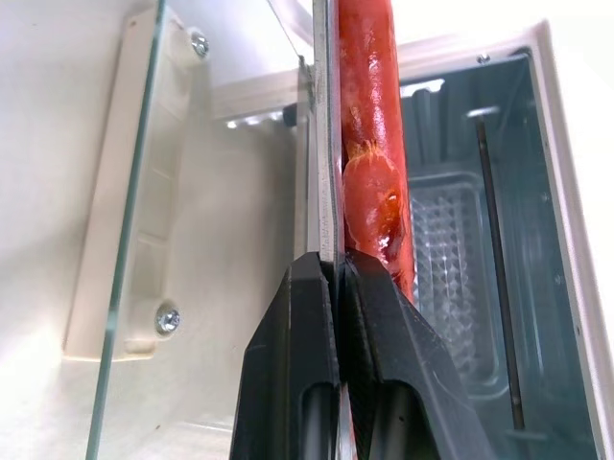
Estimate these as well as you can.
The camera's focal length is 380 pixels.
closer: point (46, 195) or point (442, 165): point (46, 195)
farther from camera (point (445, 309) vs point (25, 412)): point (445, 309)
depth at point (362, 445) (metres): 0.065
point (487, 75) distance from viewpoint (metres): 0.249
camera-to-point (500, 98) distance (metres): 0.266
